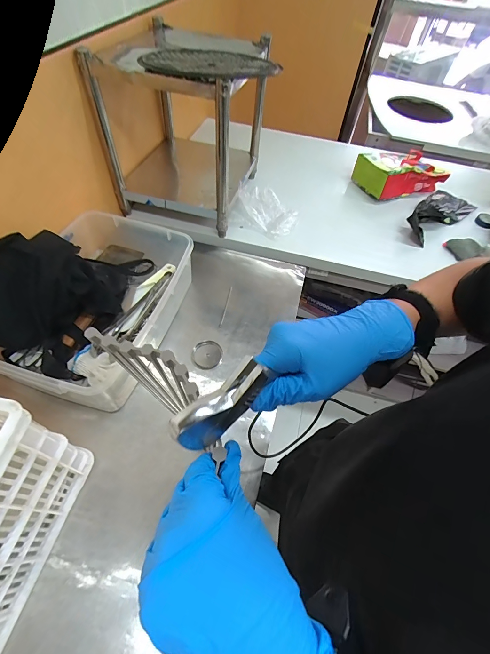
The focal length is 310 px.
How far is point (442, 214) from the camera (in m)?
0.99
